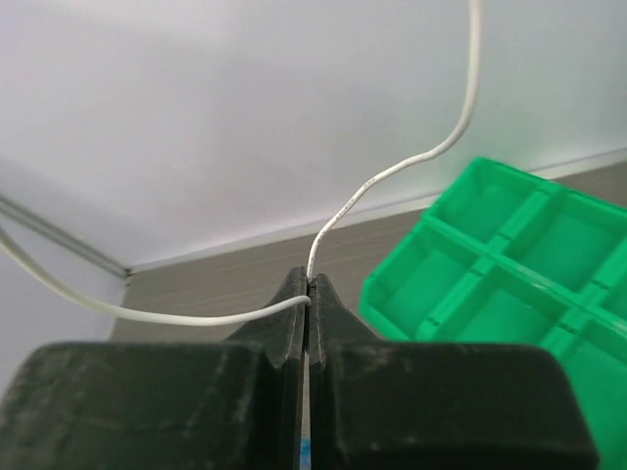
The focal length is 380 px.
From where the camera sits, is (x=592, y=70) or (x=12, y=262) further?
(x=12, y=262)

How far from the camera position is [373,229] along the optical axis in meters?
0.733

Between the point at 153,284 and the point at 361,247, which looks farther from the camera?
the point at 153,284

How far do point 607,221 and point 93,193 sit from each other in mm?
905

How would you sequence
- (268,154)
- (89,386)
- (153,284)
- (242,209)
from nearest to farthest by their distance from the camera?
(89,386), (268,154), (242,209), (153,284)

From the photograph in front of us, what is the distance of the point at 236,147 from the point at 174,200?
21.5 centimetres

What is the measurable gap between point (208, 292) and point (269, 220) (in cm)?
21.1

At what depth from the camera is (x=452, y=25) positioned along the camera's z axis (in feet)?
1.544

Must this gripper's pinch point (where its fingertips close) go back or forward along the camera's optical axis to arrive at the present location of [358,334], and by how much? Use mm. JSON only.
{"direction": "back", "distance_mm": 63}

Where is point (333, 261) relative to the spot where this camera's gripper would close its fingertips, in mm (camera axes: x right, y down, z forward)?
(38, 34, 585)

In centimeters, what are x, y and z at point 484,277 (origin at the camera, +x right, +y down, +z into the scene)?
(22.6, 5.7, 51.0)

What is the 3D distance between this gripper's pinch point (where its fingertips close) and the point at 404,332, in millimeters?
441

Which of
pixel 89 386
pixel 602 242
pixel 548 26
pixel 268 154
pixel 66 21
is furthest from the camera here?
pixel 268 154

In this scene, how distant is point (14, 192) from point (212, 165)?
46.7 centimetres

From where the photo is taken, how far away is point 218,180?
728 mm

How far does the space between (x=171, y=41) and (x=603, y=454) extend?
2.372ft

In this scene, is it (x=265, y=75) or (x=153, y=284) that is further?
(x=153, y=284)

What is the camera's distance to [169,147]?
66.6 centimetres

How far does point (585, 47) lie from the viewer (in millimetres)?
482

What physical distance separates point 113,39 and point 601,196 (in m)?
0.748

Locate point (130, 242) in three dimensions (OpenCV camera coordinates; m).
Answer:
(-0.452, 0.019, 0.937)

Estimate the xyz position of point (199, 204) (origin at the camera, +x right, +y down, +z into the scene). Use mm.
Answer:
(-239, -63, 792)

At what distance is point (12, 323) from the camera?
0.789 m

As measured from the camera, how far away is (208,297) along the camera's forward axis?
2.738 feet

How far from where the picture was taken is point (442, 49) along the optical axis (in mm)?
495

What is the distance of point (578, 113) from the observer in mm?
561

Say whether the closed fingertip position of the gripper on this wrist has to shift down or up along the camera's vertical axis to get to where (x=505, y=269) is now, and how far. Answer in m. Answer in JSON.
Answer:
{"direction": "down", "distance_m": 0.028}
